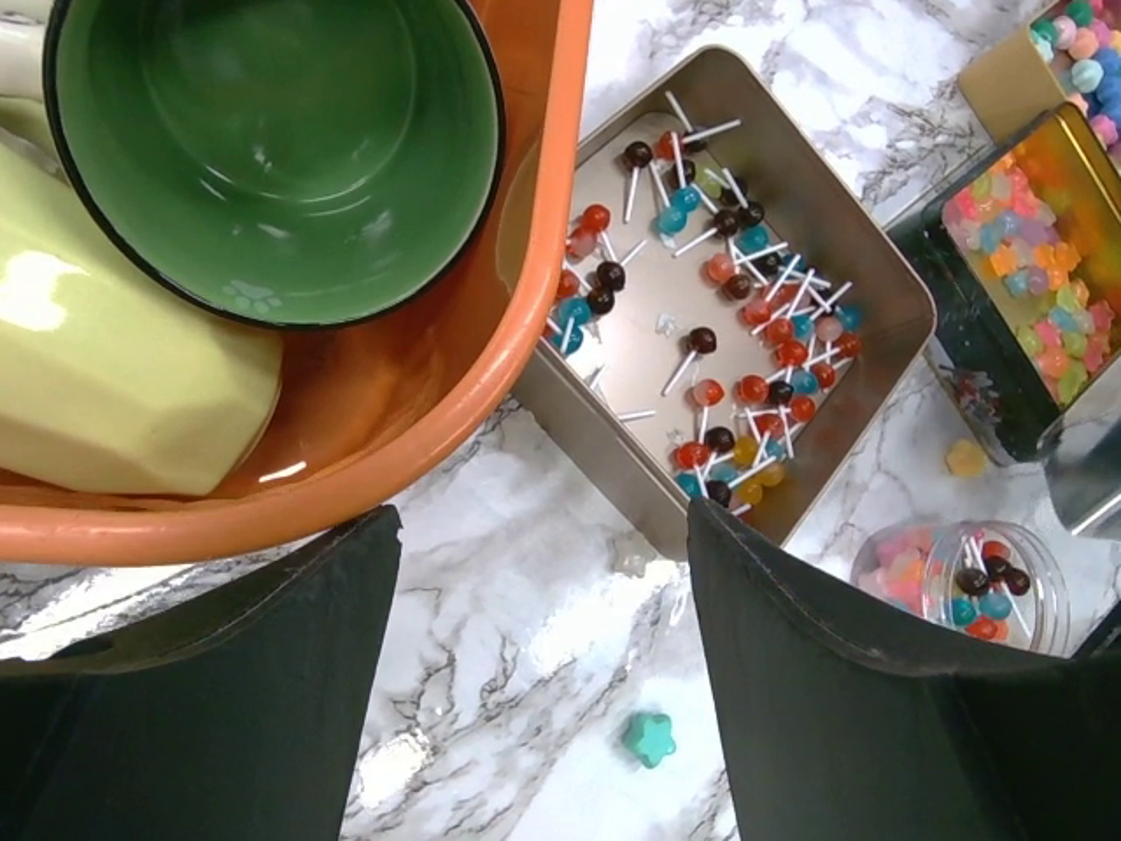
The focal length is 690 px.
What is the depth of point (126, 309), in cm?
17.0
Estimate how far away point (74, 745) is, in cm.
5.3
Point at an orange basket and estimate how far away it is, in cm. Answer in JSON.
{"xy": [510, 335], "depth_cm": 14.0}
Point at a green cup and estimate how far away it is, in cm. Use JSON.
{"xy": [272, 148], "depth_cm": 24.4}
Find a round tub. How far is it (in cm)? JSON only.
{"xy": [962, 587], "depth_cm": 34.3}
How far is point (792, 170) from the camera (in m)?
0.351
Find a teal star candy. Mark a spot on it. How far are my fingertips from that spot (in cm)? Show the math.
Where the fingertips would meet: at (535, 515), depth ≈ 14.9 cm
Teal star candy: at (648, 738), depth ≈ 30.2 cm
Forward = object depth - fingertip depth = 30.2 - 14.9 = 15.3 cm
Right of the fingertips ≈ 4.3 cm
Down from the fingertips ≈ 11.8 cm
Distance = sqrt(forward^2 + right^2 + down^2) = sqrt(15.3^2 + 4.3^2 + 11.8^2) = 19.8 cm
